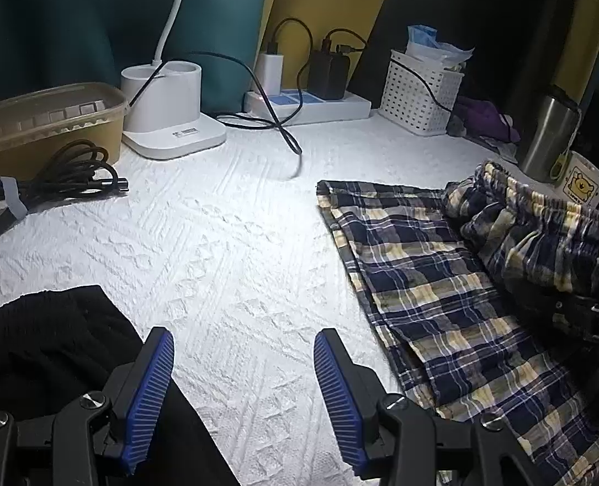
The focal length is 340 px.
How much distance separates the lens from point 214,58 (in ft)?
1.08

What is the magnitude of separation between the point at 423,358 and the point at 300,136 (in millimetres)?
295

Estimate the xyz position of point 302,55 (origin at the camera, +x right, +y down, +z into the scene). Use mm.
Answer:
(13, -258, 419)

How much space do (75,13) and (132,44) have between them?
7.4 cm

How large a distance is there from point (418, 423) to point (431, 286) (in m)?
0.17

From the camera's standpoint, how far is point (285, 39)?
396 mm

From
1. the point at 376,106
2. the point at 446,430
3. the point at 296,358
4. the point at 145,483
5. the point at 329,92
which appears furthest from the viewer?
the point at 376,106

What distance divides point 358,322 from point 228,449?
0.351 feet

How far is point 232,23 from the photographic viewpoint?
295 millimetres

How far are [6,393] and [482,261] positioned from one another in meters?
0.33

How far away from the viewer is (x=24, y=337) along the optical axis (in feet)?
0.36

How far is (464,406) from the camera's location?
160 millimetres

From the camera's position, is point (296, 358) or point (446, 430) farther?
point (296, 358)

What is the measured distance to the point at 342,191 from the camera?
0.27 m

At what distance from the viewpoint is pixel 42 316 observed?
125mm

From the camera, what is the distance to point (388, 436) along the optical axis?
72 millimetres

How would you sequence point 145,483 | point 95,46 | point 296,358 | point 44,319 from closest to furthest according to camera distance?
1. point 145,483
2. point 44,319
3. point 296,358
4. point 95,46

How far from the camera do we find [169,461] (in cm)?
10.7

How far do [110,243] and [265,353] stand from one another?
0.12m

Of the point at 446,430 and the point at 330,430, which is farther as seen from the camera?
the point at 330,430

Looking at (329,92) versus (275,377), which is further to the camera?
(329,92)

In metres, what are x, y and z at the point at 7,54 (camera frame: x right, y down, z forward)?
(-0.279, -0.196, 0.204)

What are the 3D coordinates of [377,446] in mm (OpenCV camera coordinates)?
(20, 47, 69)
